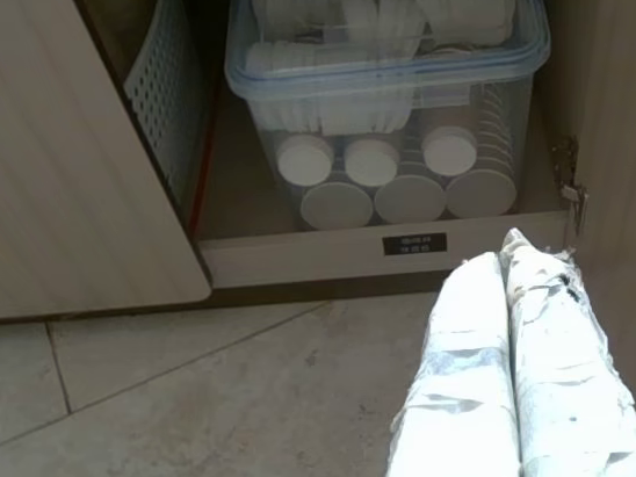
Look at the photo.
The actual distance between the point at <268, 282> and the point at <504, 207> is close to 29 centimeters.
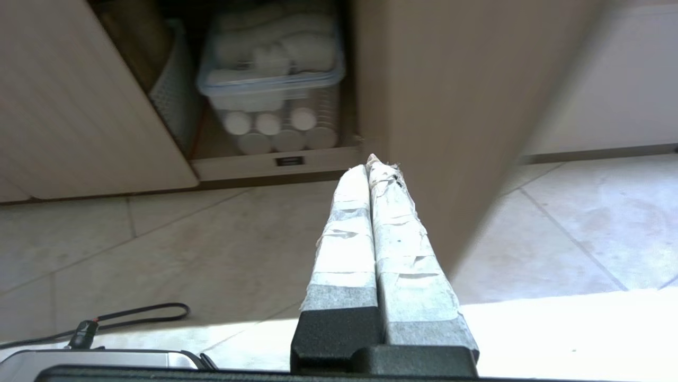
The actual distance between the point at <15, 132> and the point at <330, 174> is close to 67 centimeters.
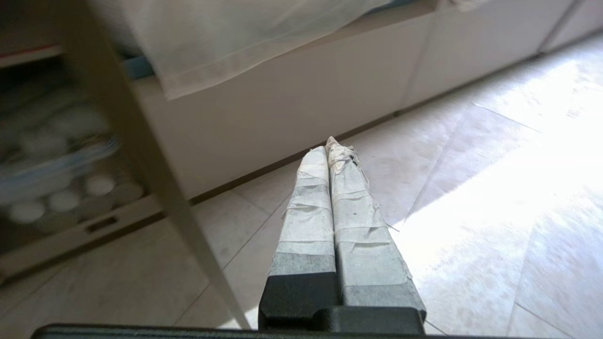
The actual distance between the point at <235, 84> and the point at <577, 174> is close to 125 centimeters.
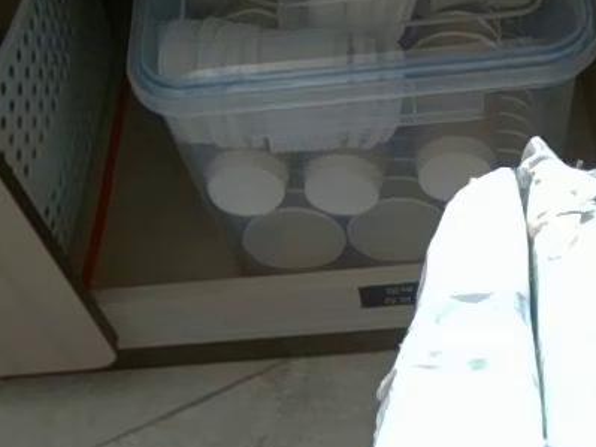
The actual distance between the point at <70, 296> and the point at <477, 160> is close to 31 centimeters.
